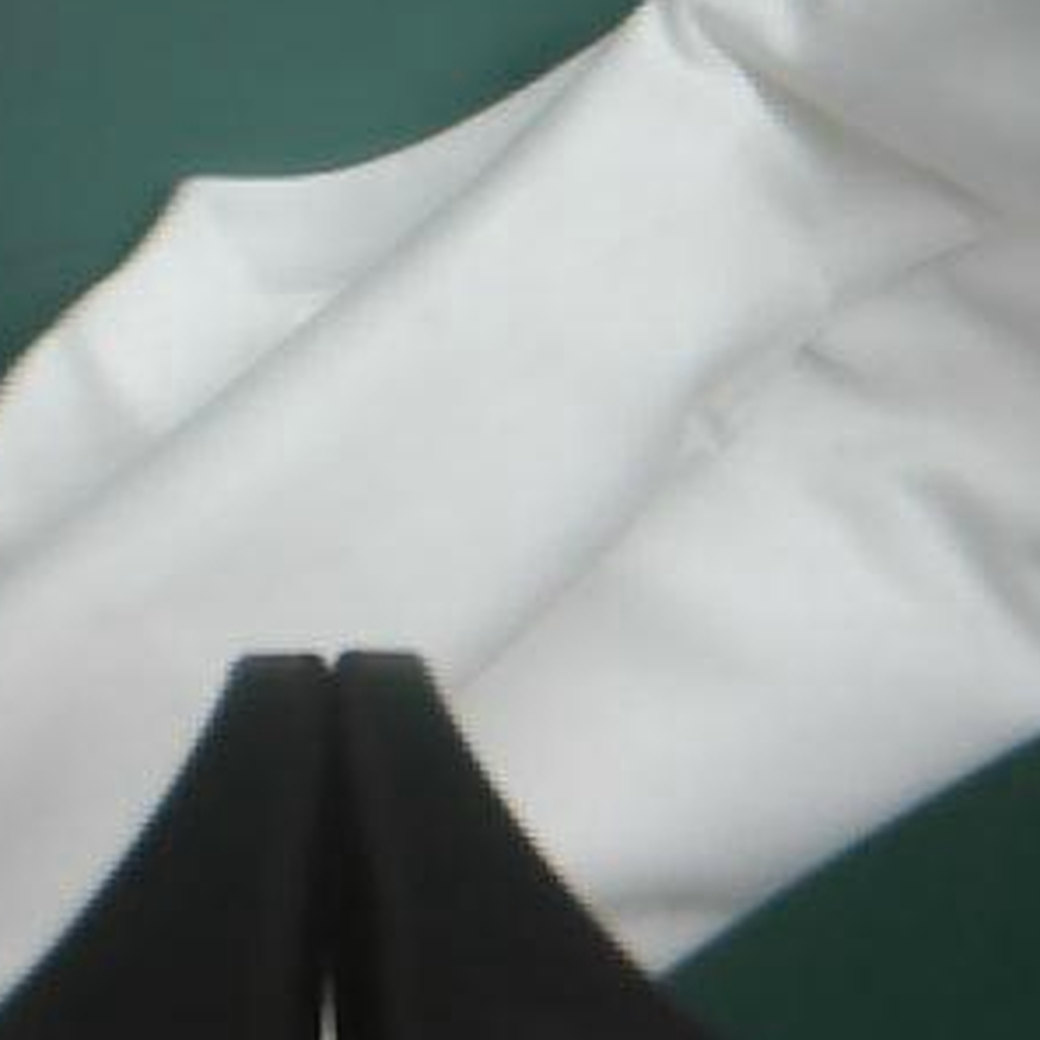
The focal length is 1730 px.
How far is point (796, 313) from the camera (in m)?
0.250
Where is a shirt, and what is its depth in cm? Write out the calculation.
Position in the image: (621, 372)
Edges: (176, 198), (741, 917)
Size in pixels = sqrt((741 - 176)^2 + (917 - 198)^2) = 914 px
Actual size ≈ 12.5 cm
Depth = focal length * actual size / size in pixels = 1730 * 12.5 / 914 = 23.7 cm
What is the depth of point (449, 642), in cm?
22.9
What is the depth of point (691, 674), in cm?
23.6
